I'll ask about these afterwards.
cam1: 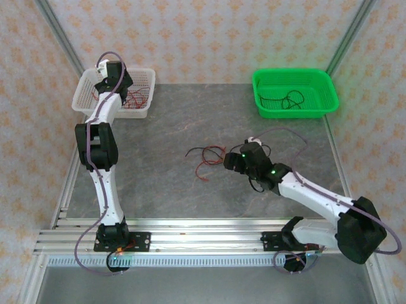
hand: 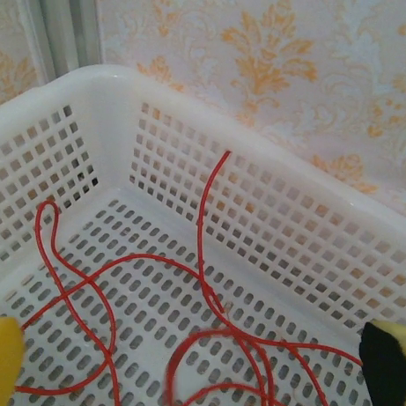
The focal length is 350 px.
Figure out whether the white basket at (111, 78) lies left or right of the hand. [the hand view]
Left
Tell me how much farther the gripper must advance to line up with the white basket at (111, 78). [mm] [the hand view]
201 millimeters
